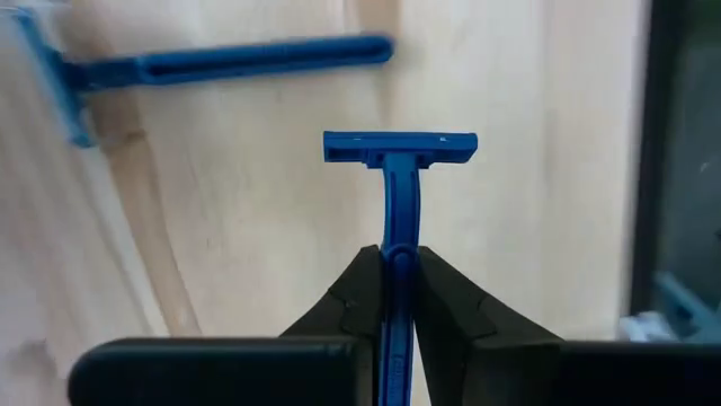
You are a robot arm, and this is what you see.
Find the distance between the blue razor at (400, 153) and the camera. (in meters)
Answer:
0.098
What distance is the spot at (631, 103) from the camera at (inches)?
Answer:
6.4
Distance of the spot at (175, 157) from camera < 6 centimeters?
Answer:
No
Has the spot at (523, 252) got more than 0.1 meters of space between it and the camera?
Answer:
Yes
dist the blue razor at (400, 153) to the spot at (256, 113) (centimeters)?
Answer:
6.0
